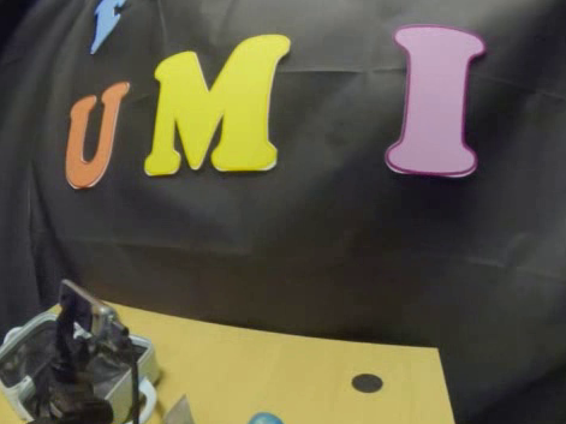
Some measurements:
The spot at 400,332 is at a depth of 29.4 inches.
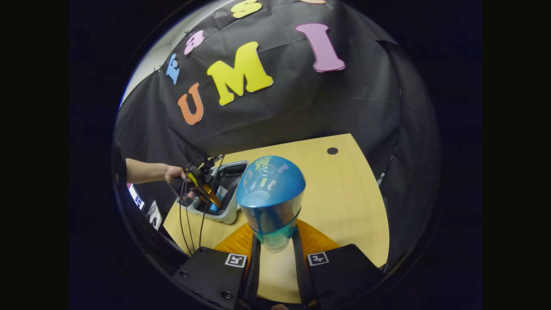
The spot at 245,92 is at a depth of 25.9 inches.
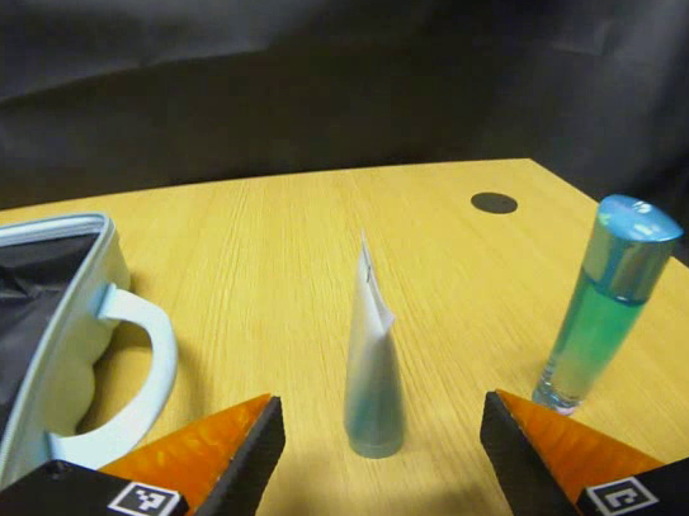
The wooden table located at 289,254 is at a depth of 13.7 inches.
